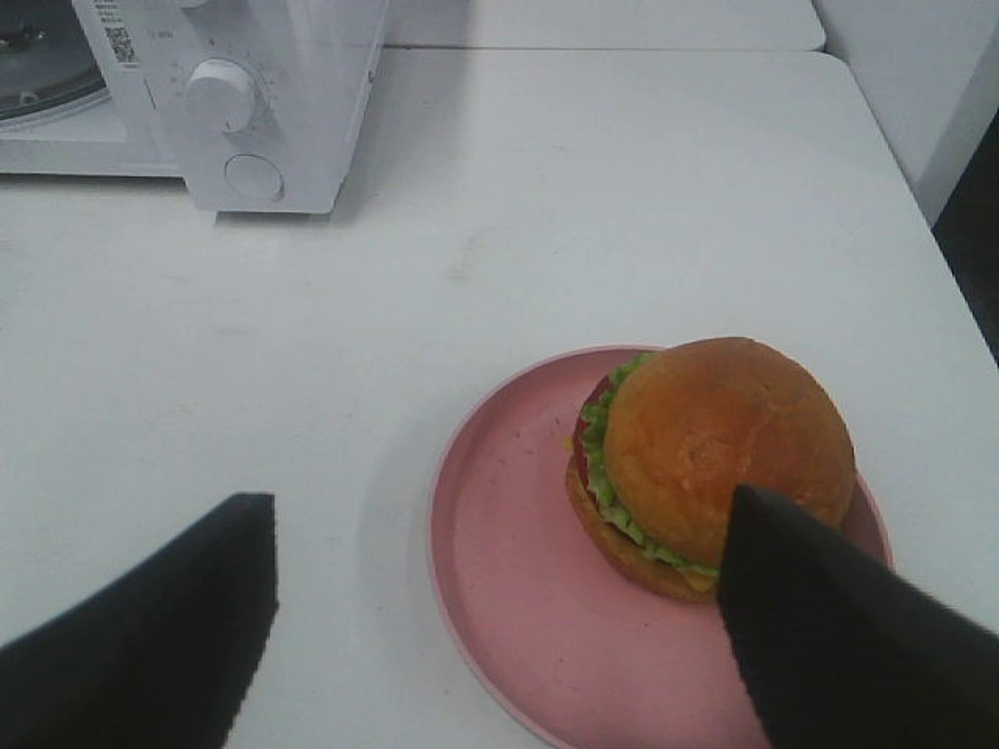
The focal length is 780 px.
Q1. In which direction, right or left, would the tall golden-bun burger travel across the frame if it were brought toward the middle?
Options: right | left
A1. left

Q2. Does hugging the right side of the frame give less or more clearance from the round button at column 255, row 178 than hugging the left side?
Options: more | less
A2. more

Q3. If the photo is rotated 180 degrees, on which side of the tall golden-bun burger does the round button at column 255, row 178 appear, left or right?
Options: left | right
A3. right

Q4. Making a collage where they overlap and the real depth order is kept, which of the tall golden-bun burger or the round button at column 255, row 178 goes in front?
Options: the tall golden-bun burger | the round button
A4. the tall golden-bun burger

